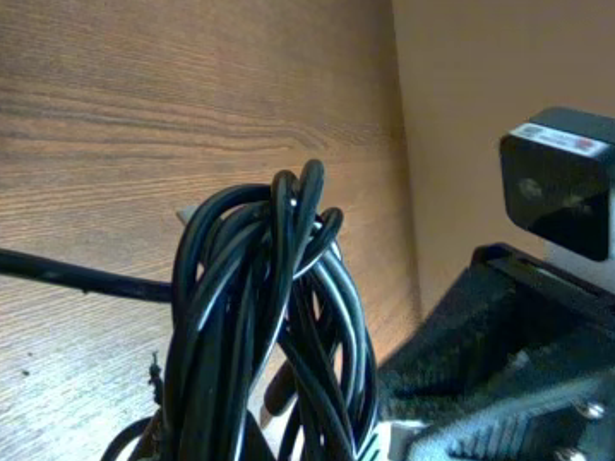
the spot at x=521, y=263 distance to camera ... 24.1 centimetres.
the spot at x=590, y=215 distance to camera ... 19.8 centimetres.
the spot at x=442, y=77 distance to camera ... 91.1 centimetres.
the spot at x=40, y=101 distance to camera ... 25.8 centimetres.
the spot at x=79, y=141 distance to camera ... 28.1 centimetres.
